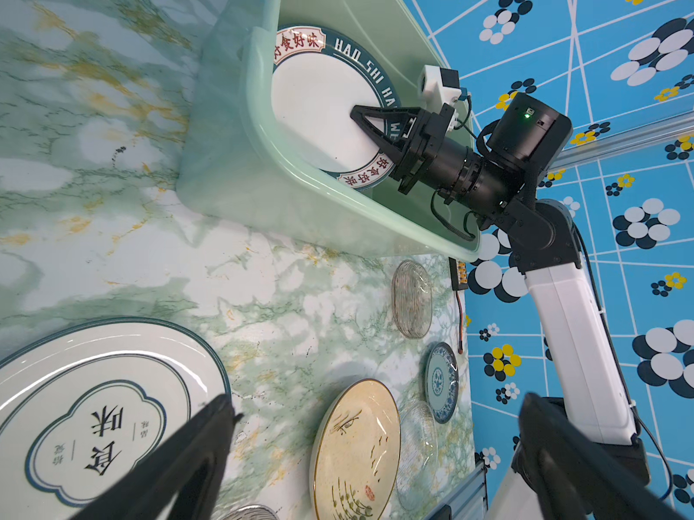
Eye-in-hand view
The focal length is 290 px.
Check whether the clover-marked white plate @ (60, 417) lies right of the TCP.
no
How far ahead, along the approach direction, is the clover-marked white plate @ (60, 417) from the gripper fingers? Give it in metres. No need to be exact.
Roughly 0.08 metres ahead of the tips.
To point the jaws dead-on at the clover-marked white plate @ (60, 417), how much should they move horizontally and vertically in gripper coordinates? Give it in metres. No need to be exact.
It's 0.23 metres left and 0.11 metres down.
